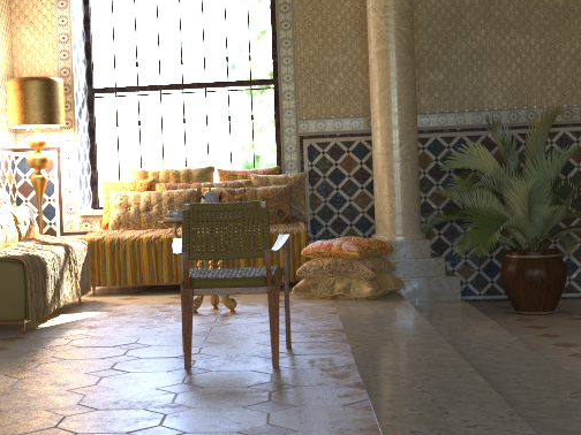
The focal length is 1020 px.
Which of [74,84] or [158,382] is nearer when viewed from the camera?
[158,382]

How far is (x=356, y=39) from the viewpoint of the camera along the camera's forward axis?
13.8 metres

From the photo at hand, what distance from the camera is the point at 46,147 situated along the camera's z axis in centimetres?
1385

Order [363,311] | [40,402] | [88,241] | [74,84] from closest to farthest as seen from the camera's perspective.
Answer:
1. [40,402]
2. [363,311]
3. [88,241]
4. [74,84]

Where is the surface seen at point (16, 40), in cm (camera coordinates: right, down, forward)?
(-378, -245, 1380)

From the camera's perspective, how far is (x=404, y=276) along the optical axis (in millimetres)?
12781

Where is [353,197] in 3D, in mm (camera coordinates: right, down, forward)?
(830, -272, 13879)

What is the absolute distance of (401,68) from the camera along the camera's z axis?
12.9 meters

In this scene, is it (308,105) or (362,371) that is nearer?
(362,371)

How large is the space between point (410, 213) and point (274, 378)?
20.7ft

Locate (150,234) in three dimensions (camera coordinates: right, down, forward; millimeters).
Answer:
(-1762, 212, 12760)

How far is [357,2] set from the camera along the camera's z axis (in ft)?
45.2

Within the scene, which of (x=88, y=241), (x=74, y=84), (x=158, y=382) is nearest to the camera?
(x=158, y=382)

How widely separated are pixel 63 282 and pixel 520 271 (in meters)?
5.36

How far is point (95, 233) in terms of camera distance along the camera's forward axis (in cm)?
1299

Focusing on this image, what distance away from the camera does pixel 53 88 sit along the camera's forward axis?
1282 cm

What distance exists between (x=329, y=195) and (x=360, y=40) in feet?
6.91

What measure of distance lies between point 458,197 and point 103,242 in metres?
4.35

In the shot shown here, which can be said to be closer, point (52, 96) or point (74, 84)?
point (52, 96)

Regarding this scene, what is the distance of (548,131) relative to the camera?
41.2ft

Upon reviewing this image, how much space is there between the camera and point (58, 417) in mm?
5934

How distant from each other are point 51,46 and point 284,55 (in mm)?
3209

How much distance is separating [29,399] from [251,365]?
5.78 ft
